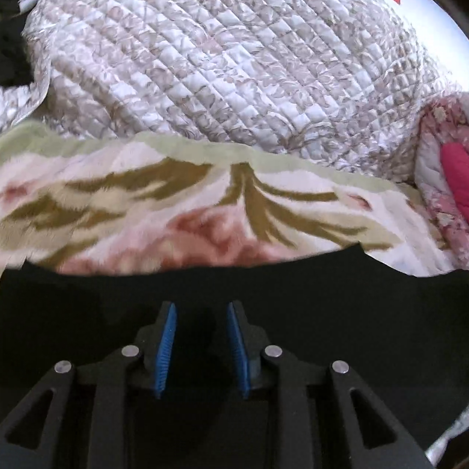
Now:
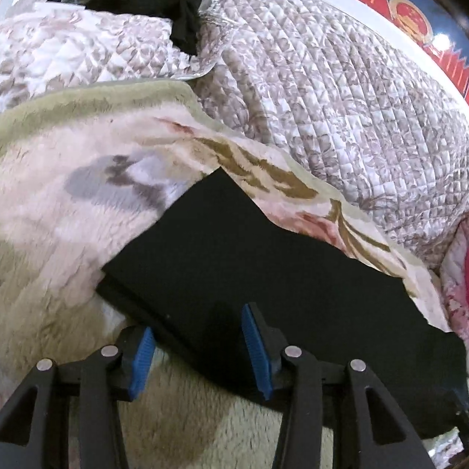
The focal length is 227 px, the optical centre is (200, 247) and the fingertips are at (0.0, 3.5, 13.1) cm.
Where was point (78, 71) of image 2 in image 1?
out of view
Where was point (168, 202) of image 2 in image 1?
out of view
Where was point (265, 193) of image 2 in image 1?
[117, 220]
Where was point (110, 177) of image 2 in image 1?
out of view
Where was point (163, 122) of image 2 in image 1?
out of view
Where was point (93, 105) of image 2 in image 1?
out of view
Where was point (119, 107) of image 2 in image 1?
out of view
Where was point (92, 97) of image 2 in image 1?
out of view
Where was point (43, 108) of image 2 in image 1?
out of view
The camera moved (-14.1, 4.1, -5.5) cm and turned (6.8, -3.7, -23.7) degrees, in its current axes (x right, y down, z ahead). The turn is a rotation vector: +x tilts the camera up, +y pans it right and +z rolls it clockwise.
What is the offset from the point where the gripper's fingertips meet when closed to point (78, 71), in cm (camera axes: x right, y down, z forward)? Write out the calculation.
Same point in image 1: out of view, so can't triangulate
Depth ≈ 16.5 cm
Right of the camera ≈ -13.4 cm
Down from the camera ≈ -19.3 cm
From the fingertips = (right, down, depth) − fingertips = (-13.4, -19.3, 16.5) − (0.0, 3.5, 13.1) = (-13.4, -22.8, 3.4) cm
Would closing now pinch that exact spot? no
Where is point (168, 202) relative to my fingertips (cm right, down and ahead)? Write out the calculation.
Same point in image 1: out of view, so can't triangulate
Depth ≈ 14.9 cm
Right of the camera = (x − centre x) × depth / focal length = (168 − 200) × 14.9 / 227 = -2.1 cm
Down from the camera = (y − centre y) × depth / focal length = (202 − 247) × 14.9 / 227 = -3.0 cm
From the fingertips = (right, down, depth) − fingertips = (-2.1, -3.0, 14.9) − (0.0, 3.5, 13.1) = (-2.1, -6.5, 1.8) cm
Would closing now pinch that exact spot? no
